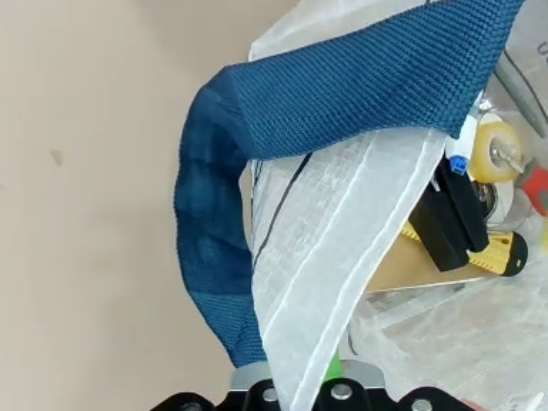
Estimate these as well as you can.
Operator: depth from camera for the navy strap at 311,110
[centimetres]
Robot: Judging by eye, the navy strap at 311,110 is 12.6 cm from the camera.
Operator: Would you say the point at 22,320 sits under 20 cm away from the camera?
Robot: No.
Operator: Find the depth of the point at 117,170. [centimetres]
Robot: The depth of the point at 117,170 is 38.7 cm.
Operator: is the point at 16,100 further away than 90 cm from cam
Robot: No.
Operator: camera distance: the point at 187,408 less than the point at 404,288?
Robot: Yes.
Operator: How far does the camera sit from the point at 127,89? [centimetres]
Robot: The point at 127,89 lies at roughly 38.9 cm from the camera.
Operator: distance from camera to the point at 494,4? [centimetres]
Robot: From where the picture was taken, the point at 494,4 is about 9.3 cm away.
